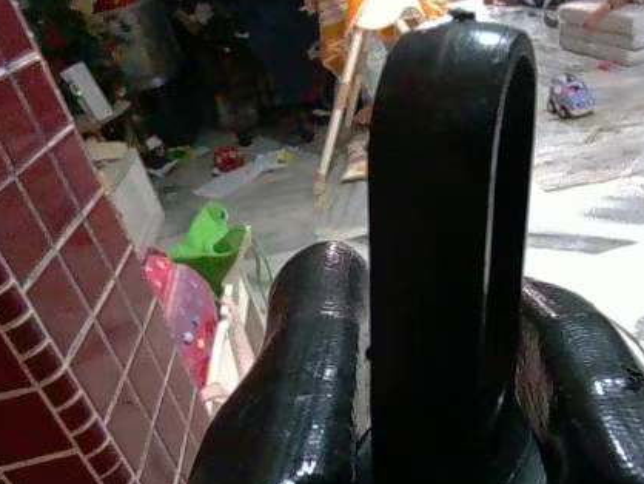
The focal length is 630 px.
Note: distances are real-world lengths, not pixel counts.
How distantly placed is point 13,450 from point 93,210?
0.569 feet

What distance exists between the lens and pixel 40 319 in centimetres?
37.3

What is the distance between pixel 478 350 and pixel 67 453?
39.7 cm

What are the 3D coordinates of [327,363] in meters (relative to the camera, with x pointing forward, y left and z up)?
(0.065, -0.001, -0.013)

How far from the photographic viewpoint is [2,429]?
1.271 ft

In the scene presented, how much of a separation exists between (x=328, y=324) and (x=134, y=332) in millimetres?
455

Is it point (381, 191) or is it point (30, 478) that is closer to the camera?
point (381, 191)

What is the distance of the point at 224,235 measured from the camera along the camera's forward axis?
1.04m

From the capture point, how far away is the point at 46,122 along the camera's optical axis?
0.45 meters

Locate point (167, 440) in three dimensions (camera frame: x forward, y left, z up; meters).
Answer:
(0.501, 0.120, -0.155)

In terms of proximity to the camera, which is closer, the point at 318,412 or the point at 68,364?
the point at 318,412

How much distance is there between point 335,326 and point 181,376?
1.742 feet

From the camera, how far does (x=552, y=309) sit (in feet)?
0.23

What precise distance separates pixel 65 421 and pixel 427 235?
0.38m

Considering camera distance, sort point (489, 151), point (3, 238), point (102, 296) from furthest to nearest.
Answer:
point (102, 296) > point (3, 238) > point (489, 151)

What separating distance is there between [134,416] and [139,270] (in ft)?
0.44

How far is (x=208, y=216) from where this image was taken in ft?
3.54

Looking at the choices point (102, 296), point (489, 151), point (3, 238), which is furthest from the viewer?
point (102, 296)

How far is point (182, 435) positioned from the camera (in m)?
0.54

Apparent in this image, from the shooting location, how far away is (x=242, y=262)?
1.01 metres

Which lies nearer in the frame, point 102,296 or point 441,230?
point 441,230

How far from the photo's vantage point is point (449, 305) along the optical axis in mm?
60

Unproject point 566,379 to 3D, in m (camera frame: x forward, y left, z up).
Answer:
(0.061, -0.025, -0.014)
